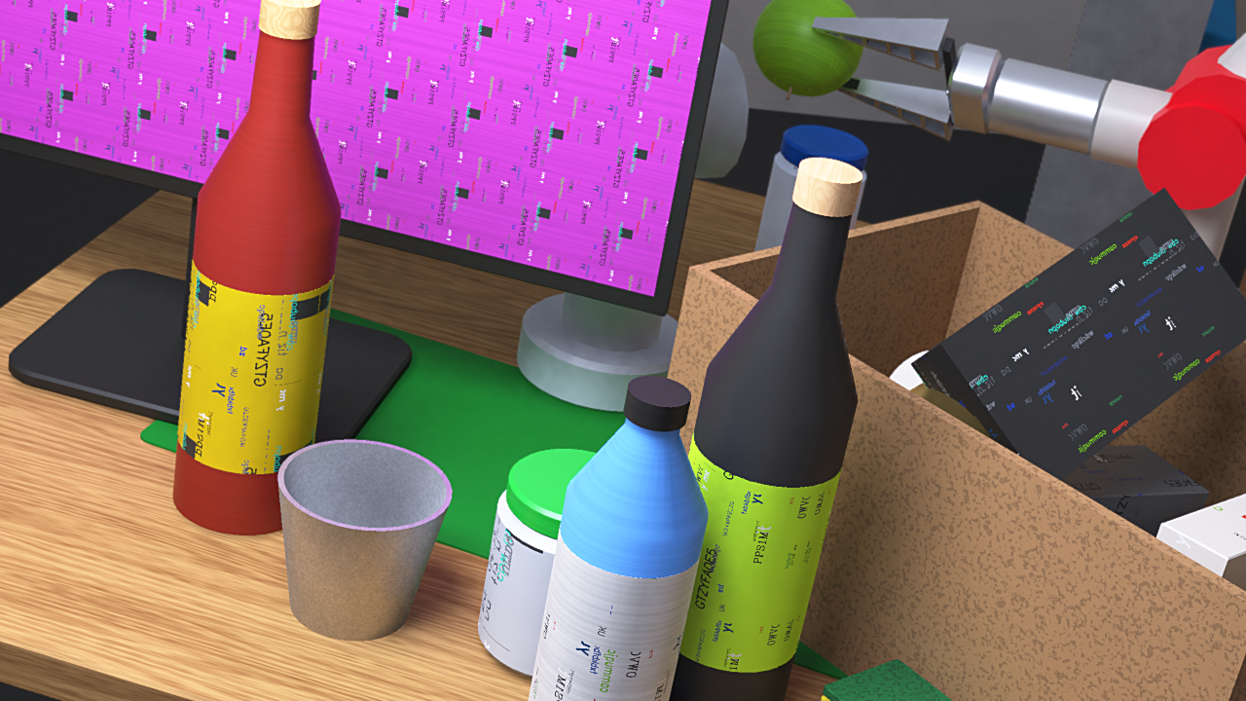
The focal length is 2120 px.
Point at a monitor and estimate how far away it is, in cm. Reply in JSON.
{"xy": [407, 145], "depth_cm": 125.3}
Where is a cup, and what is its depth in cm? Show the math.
Position in the image: (355, 561)
Opposite edges: (360, 440), (379, 638)
Apparent size = √((379 - 360)² + (638 - 440)²) = 199 px
True size ≈ 10.8 cm
Depth = focal length · true size / apparent size = 2120 · 10.8 / 199 = 115.1 cm
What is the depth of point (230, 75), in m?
1.260
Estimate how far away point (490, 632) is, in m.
1.110
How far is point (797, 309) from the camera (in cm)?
100.7
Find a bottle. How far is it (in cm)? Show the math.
Position in the image: (258, 293)
Opposite edges: (193, 260), (334, 272)
Apparent size = √((334 - 193)² + (272 - 260)²) = 142 px
True size ≈ 7.4 cm
Depth = focal length · true size / apparent size = 2120 · 7.4 / 142 = 110.5 cm
